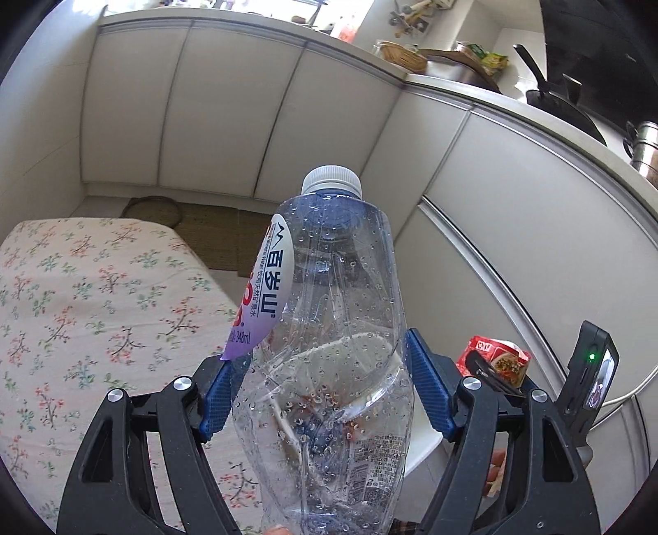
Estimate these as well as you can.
### Camera distance of pixel (511, 205)?
approximately 41.9 cm

### Judging from the image, how far is pixel (466, 214) from pixel (231, 284)?
approximately 66.5 cm

### Is pixel (533, 180) more remote from the camera than pixel (368, 313)? Write 1 for yes and 0 for no.
1

